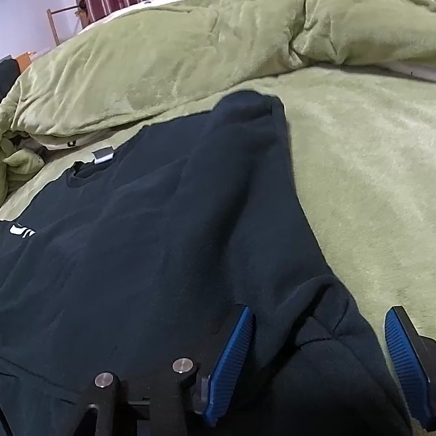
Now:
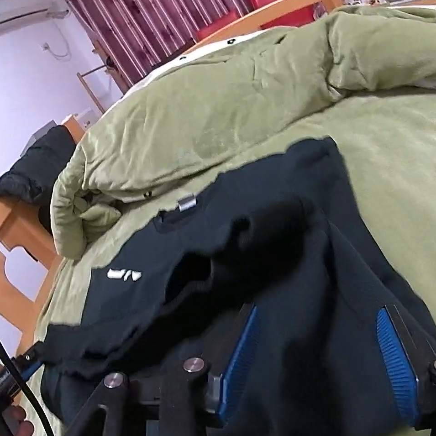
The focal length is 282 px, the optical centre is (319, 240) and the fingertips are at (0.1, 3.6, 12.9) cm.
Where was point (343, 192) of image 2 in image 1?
[278, 159]
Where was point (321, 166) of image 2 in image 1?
[258, 124]
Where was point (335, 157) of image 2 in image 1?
[278, 119]
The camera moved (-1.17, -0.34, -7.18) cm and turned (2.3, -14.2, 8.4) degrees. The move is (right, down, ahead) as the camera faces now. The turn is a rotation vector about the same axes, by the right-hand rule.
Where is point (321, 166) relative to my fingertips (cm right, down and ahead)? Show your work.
In image 1: (258, 124)
Lens distortion: too large to triangulate
Depth ≈ 31.0 cm
Right of the camera ≈ 0.2 cm
Down from the camera ≈ -8.3 cm
Offset = (right, down, depth) - fingertips = (0.2, -8.3, 31.0) - (0.1, 3.6, 12.9) = (0.1, -11.9, 18.1) cm
Between the fingers? no
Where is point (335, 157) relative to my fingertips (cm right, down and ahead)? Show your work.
In image 1: (278, 119)
Lens distortion: too large to triangulate
Depth ≈ 32.7 cm
Right of the camera ≈ 2.0 cm
Down from the camera ≈ -9.9 cm
Offset = (right, down, depth) - fingertips = (2.0, -9.9, 32.7) - (0.1, 3.6, 12.9) = (1.9, -13.5, 19.8) cm
Between the fingers? no
